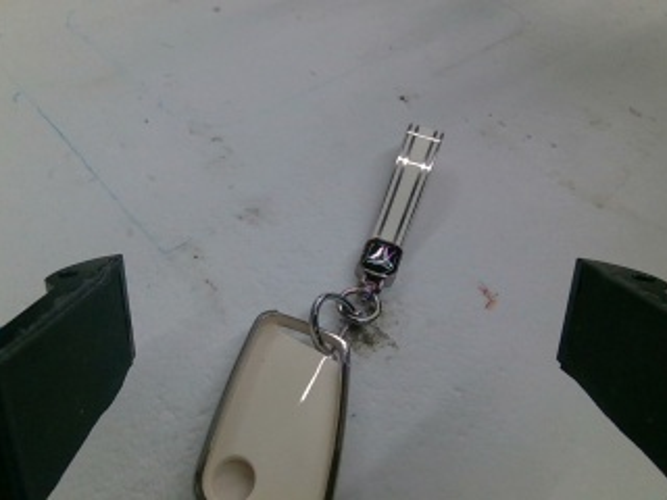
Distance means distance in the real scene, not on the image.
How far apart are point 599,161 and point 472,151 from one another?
0.234 feet

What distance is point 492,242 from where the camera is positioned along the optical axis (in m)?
0.211

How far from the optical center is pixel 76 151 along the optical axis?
0.214m

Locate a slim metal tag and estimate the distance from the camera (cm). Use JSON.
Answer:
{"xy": [405, 192], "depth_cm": 20.6}

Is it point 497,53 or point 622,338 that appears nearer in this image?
point 622,338

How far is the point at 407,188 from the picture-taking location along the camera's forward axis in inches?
8.15

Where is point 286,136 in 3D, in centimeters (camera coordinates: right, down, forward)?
(-2.5, -6.1, 23.9)

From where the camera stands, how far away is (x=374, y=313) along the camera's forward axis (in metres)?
0.176

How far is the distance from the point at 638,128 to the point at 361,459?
0.261m

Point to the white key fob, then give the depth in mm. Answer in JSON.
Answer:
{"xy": [282, 409], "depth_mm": 139}

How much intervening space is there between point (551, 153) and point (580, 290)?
7.41 inches

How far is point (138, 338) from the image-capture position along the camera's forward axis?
0.160m

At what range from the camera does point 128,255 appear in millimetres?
181

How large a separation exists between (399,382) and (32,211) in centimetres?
17.0

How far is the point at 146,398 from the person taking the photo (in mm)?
148

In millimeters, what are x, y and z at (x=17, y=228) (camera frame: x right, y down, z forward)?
(-135, -9, 181)

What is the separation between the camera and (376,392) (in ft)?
0.527

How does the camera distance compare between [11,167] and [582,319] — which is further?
[11,167]
